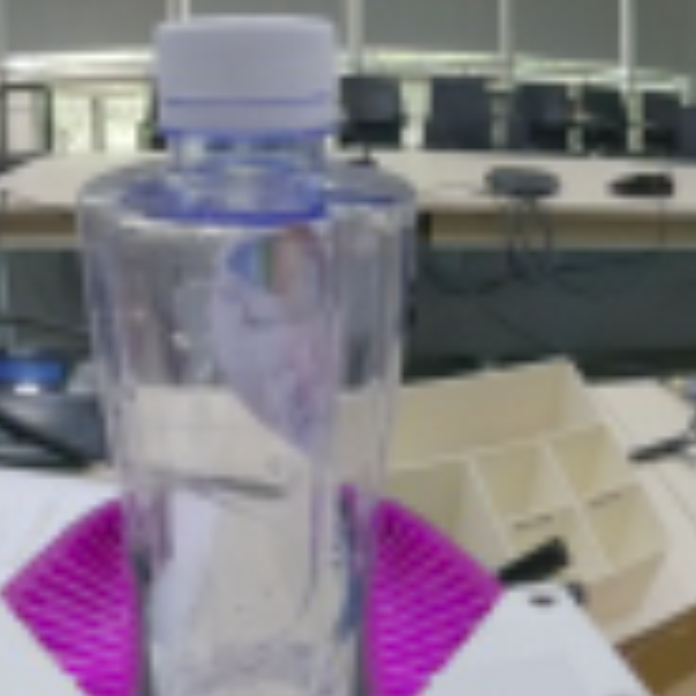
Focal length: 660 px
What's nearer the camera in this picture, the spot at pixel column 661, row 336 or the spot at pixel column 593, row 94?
spot at pixel column 661, row 336
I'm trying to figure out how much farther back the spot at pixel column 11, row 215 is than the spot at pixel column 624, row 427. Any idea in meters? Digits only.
0.94
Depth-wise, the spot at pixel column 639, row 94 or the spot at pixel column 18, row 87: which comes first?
spot at pixel column 18, row 87
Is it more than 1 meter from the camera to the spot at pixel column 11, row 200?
yep
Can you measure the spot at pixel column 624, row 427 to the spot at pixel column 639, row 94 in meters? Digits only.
5.82
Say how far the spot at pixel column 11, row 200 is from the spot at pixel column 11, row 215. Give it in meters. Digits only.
0.06
